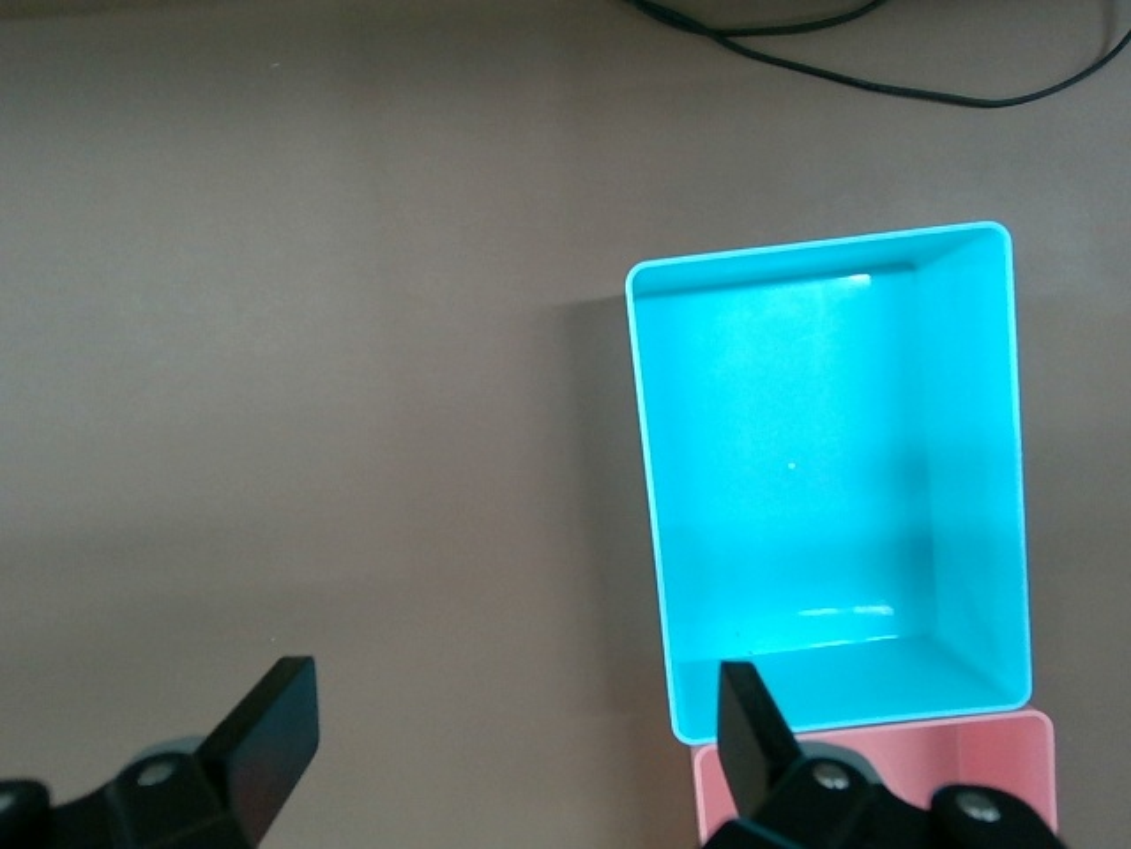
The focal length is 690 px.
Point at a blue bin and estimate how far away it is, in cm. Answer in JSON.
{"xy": [831, 420], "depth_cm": 53.2}
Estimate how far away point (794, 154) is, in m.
0.515
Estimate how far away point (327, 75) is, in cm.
51.2
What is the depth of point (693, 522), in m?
0.540
